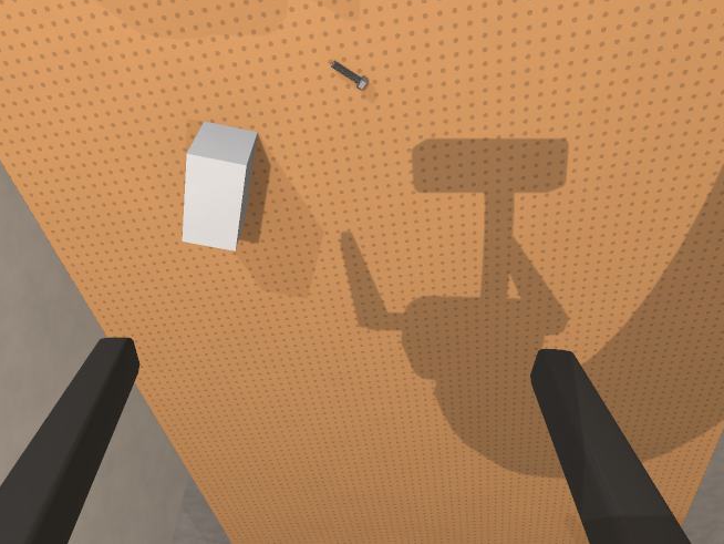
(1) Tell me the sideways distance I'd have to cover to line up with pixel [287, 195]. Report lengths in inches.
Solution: Maybe 1.5 inches left.
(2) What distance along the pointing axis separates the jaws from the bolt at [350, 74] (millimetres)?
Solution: That'd be 244 millimetres.
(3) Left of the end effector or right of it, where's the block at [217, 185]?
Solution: Easy: left.
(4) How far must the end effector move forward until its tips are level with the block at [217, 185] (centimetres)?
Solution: 20.6 centimetres or so.
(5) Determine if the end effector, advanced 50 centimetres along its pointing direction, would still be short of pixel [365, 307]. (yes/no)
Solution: No.
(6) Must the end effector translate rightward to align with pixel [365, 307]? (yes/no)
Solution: Yes.
